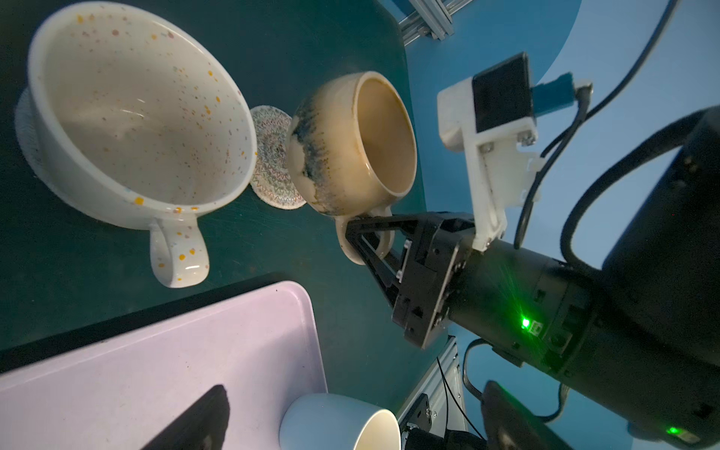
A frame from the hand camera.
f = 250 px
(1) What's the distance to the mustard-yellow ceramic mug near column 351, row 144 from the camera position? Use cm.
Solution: Roughly 16.4 cm from the viewpoint.
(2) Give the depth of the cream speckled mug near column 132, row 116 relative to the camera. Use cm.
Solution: 18.3 cm or so.
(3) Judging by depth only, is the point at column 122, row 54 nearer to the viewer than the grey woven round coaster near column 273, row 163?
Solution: Yes
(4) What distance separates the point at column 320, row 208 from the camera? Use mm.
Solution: Somewhere near 205 mm.
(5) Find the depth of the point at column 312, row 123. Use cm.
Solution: Depth: 17.5 cm.
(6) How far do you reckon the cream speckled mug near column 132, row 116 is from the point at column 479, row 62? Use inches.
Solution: Close to 23.5 in.
